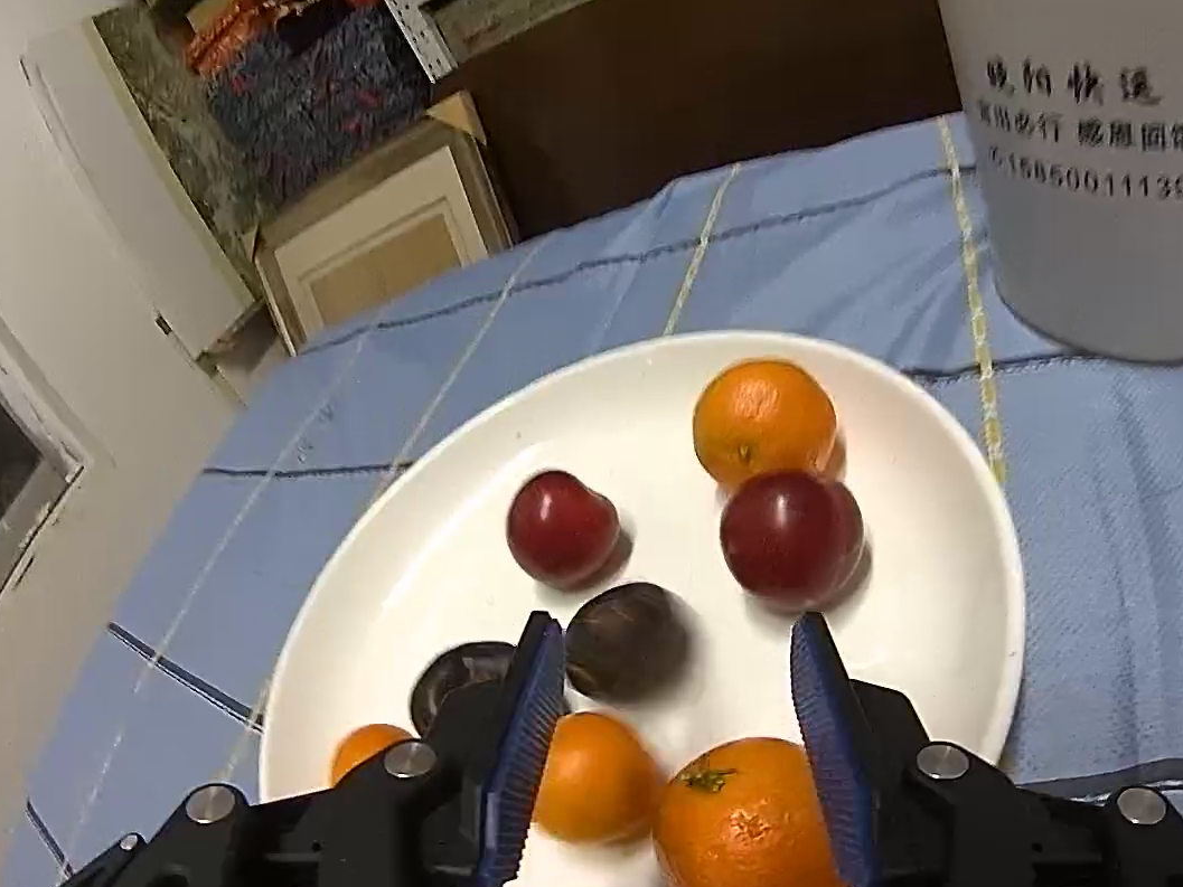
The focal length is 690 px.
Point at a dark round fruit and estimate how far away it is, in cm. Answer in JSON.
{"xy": [788, 530], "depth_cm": 17.7}
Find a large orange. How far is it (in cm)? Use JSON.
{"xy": [595, 792], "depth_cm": 15.2}
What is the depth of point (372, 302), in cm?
122.3
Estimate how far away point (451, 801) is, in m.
0.07
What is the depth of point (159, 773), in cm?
26.7
